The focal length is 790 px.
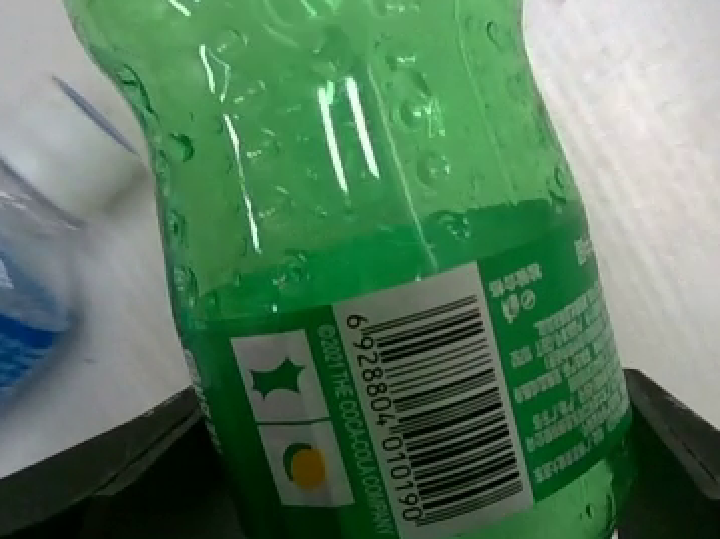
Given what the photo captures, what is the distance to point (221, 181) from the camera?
0.310 ft

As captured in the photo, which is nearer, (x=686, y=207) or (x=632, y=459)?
(x=632, y=459)

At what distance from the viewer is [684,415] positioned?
109 mm

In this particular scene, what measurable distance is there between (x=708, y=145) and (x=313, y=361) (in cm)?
16.0

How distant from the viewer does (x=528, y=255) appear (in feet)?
0.301

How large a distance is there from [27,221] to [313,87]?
12.7 cm

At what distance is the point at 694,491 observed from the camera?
0.275 feet

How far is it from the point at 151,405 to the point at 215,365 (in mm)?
140

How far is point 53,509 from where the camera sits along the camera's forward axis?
0.083 m

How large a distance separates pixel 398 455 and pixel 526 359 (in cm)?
1.9

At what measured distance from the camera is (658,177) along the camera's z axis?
0.207 m

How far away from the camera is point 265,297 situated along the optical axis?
3.59 inches

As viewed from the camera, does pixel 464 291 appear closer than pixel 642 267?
Yes

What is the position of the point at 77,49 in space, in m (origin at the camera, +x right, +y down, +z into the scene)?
(-0.075, -0.059, 0.225)

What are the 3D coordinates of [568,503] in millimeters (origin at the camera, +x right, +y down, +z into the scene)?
(26, 29, 95)

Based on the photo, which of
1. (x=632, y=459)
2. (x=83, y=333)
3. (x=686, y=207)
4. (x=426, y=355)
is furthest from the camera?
(x=83, y=333)

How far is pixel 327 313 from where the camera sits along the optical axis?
8.8cm

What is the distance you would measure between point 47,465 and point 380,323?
0.045 metres

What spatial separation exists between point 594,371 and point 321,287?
3.8 cm

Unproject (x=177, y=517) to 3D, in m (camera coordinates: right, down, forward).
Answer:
(-0.024, 0.033, 0.107)

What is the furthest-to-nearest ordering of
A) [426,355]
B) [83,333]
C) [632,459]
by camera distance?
[83,333] > [632,459] > [426,355]

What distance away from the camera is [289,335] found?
0.090 metres

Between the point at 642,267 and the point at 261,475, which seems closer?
the point at 261,475
